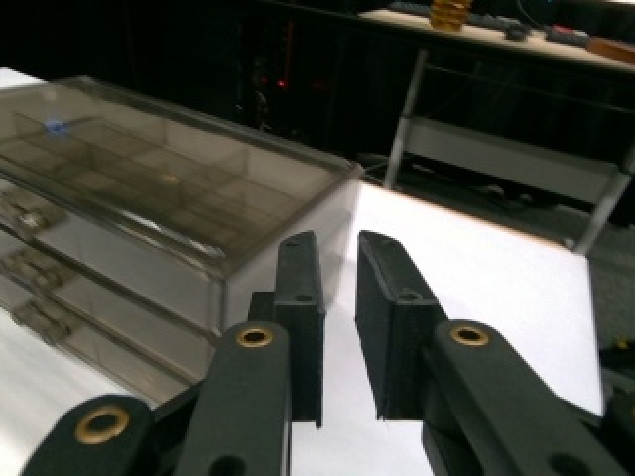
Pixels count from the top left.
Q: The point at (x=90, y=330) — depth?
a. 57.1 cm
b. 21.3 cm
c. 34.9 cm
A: b
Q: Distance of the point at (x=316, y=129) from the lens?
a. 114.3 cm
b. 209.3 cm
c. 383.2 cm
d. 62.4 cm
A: b
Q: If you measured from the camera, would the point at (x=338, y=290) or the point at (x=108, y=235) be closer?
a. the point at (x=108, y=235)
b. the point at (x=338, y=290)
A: a
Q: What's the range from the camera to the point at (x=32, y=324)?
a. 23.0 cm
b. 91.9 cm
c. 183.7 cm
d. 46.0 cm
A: a
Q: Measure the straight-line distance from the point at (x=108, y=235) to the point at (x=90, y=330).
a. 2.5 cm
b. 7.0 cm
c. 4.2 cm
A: b
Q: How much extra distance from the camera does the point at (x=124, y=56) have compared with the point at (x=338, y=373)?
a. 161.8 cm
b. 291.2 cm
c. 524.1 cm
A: a
